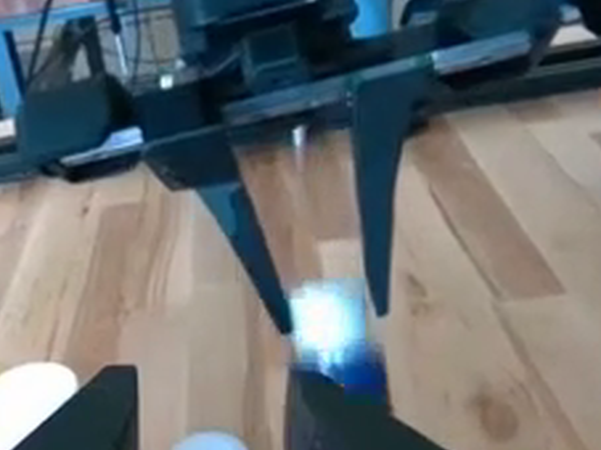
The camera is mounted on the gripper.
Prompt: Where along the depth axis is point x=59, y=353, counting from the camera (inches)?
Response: 20.4 in

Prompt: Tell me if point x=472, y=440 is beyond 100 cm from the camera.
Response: no

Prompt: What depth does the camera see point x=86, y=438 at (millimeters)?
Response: 80 mm

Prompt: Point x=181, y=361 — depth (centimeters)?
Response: 49.8 cm

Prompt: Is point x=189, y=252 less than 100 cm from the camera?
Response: yes

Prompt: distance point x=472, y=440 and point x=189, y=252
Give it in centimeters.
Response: 26.9 cm

